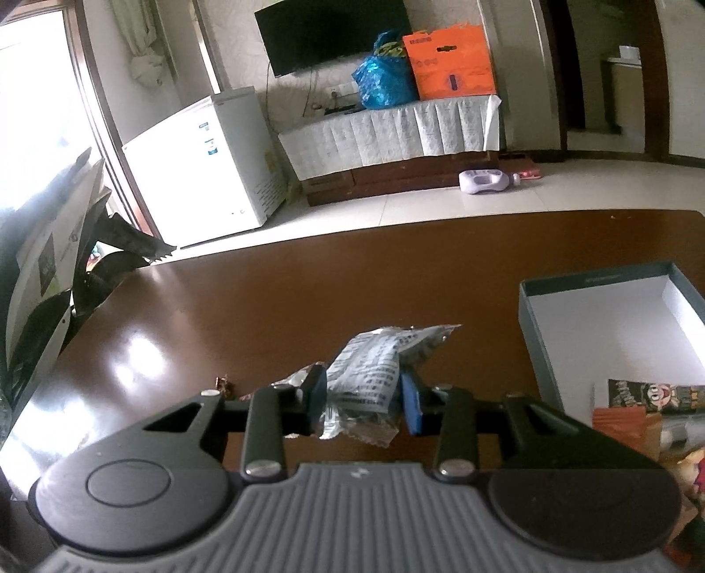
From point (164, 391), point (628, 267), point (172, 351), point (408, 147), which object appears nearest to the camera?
point (628, 267)

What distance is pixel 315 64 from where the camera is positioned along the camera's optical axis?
5.887 ft

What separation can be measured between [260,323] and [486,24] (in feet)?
7.29

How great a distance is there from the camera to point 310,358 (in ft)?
1.00

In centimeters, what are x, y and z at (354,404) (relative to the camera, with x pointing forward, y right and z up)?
(12.9, -0.1, -4.6)

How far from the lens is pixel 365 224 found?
5.498 feet

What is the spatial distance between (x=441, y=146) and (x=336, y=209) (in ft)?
2.36

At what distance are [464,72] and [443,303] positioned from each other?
1635 mm

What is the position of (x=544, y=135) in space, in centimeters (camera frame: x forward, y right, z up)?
(181.4, 128.5, 107.8)

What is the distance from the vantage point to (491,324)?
27.7cm

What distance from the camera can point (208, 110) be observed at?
1.52 m

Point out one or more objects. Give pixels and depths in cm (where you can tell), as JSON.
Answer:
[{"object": "silver printed packet", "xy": [375, 366]}, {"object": "grey open box", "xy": [542, 348], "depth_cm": 19.4}]

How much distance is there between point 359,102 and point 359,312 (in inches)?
82.85

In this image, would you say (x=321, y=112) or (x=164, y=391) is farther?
(x=321, y=112)

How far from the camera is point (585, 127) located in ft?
8.50

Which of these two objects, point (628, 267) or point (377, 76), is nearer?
point (628, 267)

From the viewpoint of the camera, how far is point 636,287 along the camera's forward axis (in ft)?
0.76

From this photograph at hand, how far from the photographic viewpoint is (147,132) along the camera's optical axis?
1640 mm
